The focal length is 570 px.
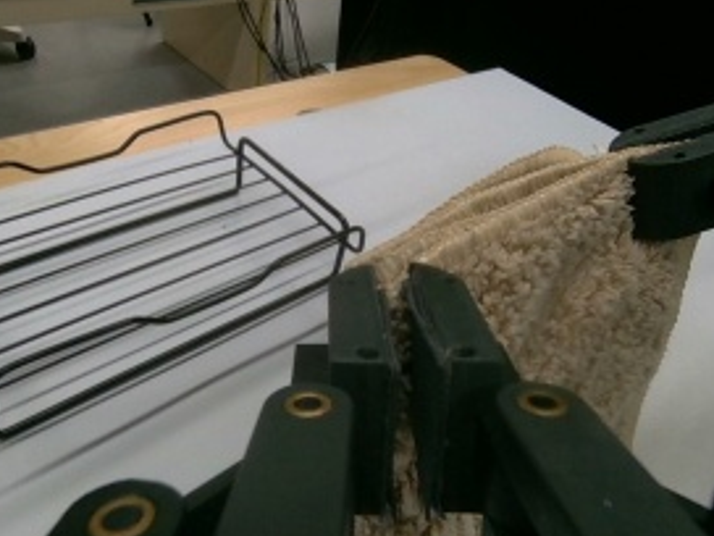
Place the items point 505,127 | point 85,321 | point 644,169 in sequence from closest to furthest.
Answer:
point 644,169
point 85,321
point 505,127

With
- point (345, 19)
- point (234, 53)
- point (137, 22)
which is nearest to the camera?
point (345, 19)

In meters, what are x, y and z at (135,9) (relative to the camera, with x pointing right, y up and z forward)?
(-0.545, 0.634, 1.385)

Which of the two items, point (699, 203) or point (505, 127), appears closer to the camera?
point (699, 203)

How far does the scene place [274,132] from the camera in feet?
1.58

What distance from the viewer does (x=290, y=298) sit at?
0.33 m

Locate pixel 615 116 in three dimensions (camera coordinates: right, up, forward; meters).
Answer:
(0.557, 0.326, 1.258)

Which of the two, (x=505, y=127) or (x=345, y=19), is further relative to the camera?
(x=345, y=19)

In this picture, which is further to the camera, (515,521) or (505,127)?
(505,127)

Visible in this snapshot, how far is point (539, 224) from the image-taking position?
0.412 feet

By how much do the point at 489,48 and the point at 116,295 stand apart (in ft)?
4.43

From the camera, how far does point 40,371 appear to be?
26.7 cm

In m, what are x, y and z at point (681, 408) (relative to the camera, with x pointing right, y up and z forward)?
(0.181, -0.079, 0.323)

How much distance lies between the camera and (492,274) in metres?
0.12

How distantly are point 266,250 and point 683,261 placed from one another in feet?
0.83

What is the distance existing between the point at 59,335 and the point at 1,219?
0.11m

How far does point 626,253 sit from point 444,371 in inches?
3.73

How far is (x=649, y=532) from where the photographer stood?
0.159 feet

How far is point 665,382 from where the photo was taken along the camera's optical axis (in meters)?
0.34

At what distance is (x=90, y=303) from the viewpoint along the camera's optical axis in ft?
1.00

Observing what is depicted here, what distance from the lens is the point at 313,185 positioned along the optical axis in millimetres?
433

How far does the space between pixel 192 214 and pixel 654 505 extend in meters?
0.36

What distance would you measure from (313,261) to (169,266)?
0.09 metres
